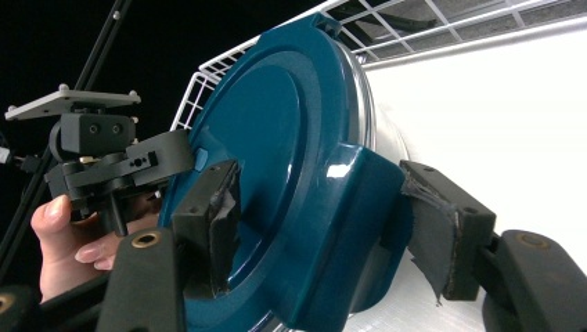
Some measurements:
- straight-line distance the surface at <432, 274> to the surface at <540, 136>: 18 centimeters
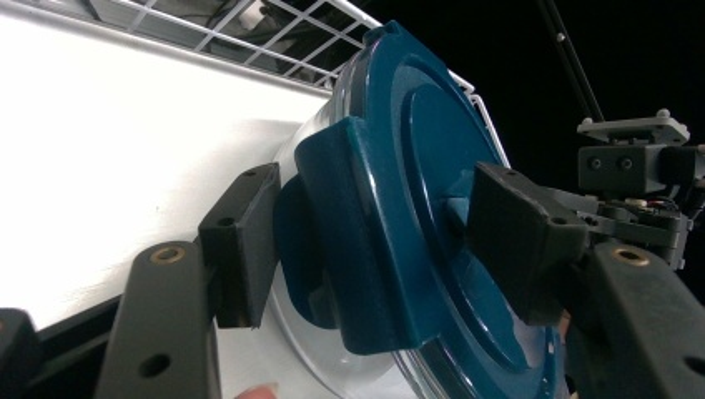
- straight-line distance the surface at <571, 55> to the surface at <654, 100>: 25 centimeters
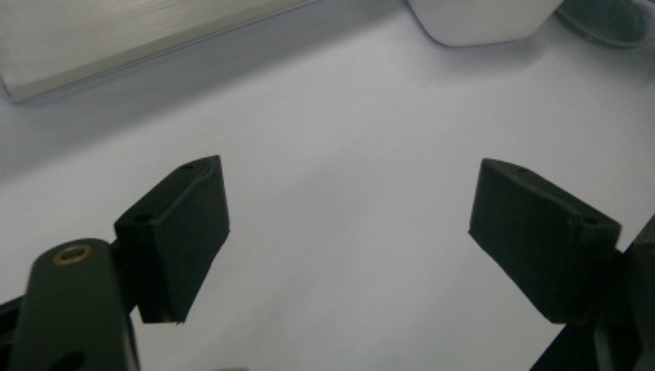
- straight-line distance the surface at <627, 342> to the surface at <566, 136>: 26 centimeters
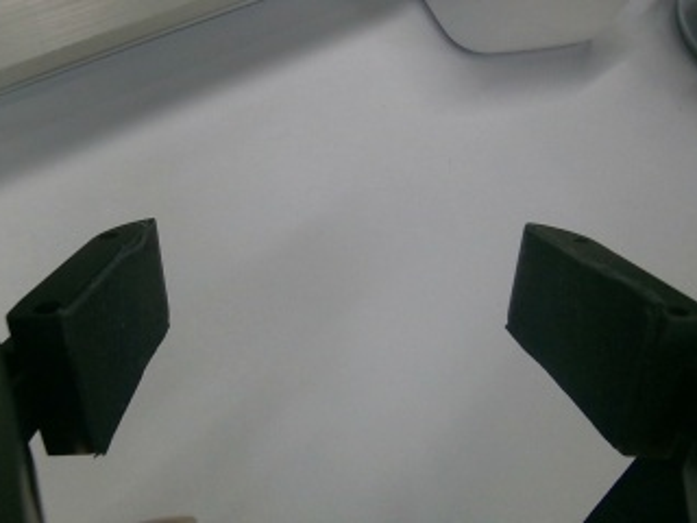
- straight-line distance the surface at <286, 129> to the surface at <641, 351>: 20 centimeters
